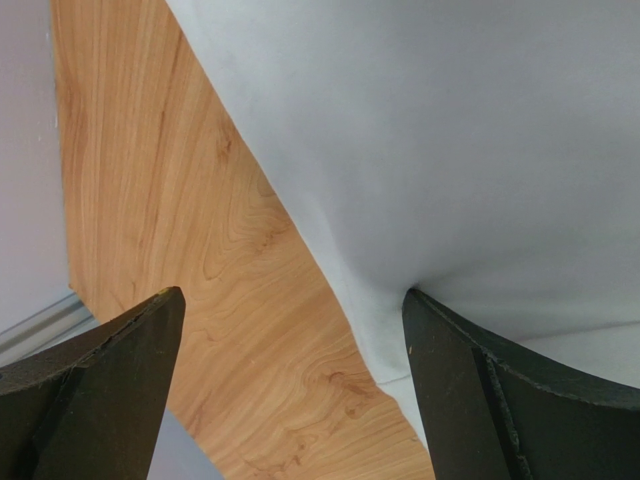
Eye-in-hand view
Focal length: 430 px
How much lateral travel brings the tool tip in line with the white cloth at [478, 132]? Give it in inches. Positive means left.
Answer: -1.8
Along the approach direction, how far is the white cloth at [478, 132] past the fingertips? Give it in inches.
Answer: 0.4
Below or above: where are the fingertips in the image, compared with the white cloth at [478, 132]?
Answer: below
